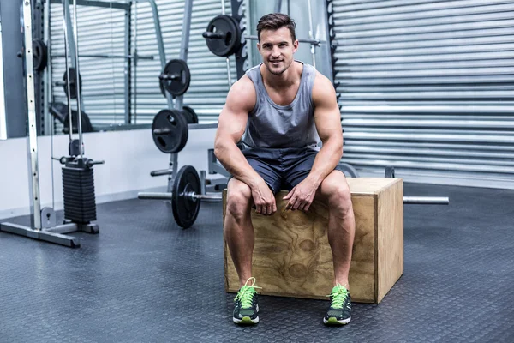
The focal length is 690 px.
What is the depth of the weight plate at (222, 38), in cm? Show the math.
Endpoints: (222, 14), (222, 56)
Actual size ≈ 28.6 cm
Apparent size = 56 − 14 = 42 px
Distance from the camera = focal length × actual size ÷ apparent size = 690 × 28.6 ÷ 42 = 469.9 cm
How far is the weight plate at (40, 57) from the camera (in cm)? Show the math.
Endpoints: (38, 39), (39, 71)
Actual size ≈ 22.0 cm
Apparent size = √((39 − 38)² + (71 − 39)²) = 32 px
Distance from the camera = focal length × actual size ÷ apparent size = 690 × 22.0 ÷ 32 = 474.4 cm
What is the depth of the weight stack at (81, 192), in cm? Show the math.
Endpoints: (77, 164), (80, 223)
Actual size ≈ 34.1 cm
Apparent size = √((80 − 77)² + (223 − 164)²) = 59 px
Distance from the camera = focal length × actual size ÷ apparent size = 690 × 34.1 ÷ 59 = 398.8 cm
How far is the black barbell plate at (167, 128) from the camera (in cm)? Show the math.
Endpoints: (170, 109), (170, 154)
Actual size ≈ 30.6 cm
Apparent size = 154 − 109 = 45 px
Distance from the camera = focal length × actual size ÷ apparent size = 690 × 30.6 ÷ 45 = 469.2 cm
